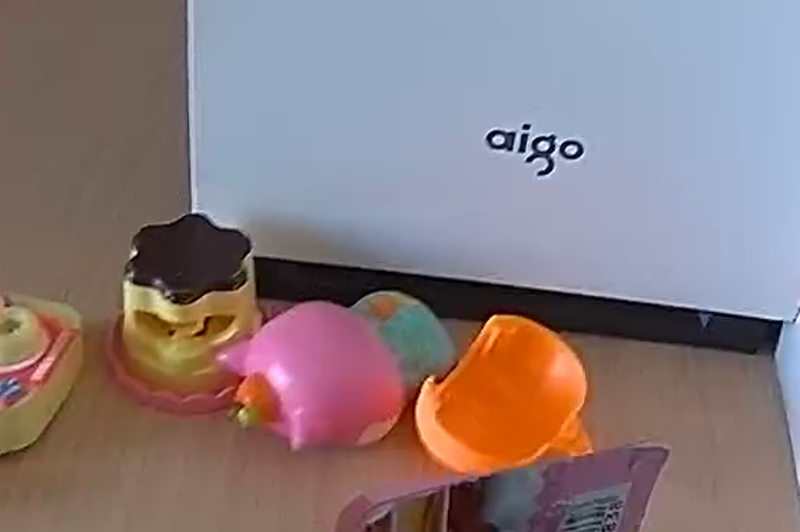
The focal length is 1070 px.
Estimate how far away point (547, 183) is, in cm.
35.0
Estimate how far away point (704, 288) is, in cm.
37.5
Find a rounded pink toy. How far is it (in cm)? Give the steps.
Pixel: (315, 375)
Endpoints: (237, 406), (394, 353)
Size in the image = √((394 - 237)² + (406 - 353)²) = 166 px
Physical size ≈ 5.2 cm
Depth = focal length · physical size / size in the image = 1070 · 5.2 / 166 = 33.5 cm
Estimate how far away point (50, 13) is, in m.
0.509
